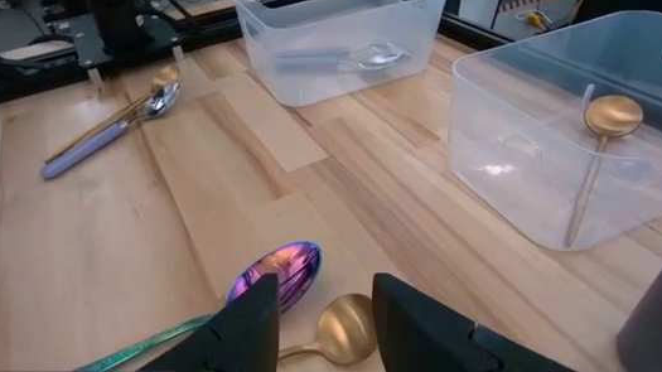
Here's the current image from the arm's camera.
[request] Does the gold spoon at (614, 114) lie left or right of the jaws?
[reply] Right
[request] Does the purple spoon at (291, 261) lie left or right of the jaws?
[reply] Left
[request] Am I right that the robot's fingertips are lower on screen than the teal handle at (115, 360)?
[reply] No
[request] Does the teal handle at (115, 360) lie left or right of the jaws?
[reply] Left
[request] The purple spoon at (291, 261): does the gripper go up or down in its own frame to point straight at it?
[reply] Down
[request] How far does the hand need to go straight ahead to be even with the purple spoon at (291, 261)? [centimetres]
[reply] 11.7 cm
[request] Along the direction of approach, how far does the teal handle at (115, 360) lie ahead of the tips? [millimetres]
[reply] 91 mm
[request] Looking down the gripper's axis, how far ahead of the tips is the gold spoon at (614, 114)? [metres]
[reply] 0.246 m
